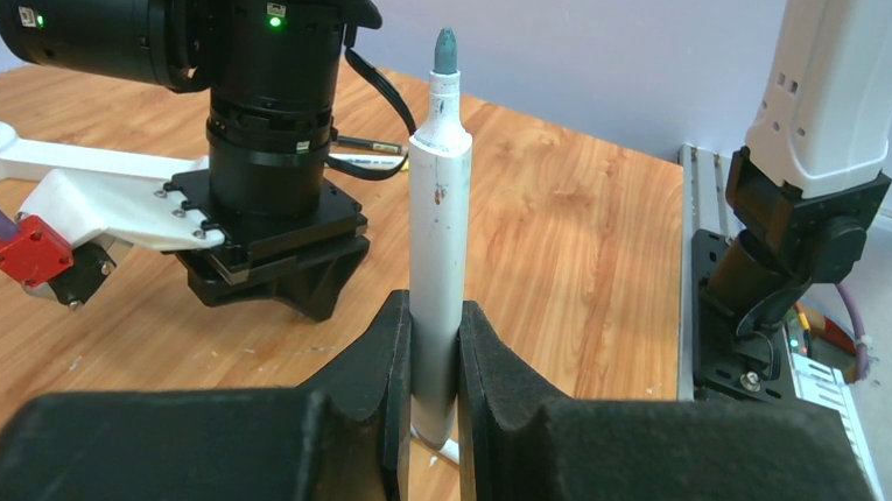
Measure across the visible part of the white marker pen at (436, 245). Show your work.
Actual size ≈ 1.2 cm
Edge pixels: (409, 245), (466, 245)
Size in the image = 466 - 409 = 57 px
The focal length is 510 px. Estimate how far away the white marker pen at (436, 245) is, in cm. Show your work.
Depth = focal length * actual size / size in the image = 510 * 1.2 / 57 = 10.7 cm
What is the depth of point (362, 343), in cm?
10.3
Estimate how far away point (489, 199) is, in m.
0.49
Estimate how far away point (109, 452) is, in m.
0.03
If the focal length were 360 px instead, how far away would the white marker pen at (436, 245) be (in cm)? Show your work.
Depth = focal length * actual size / size in the image = 360 * 1.2 / 57 = 7.6 cm
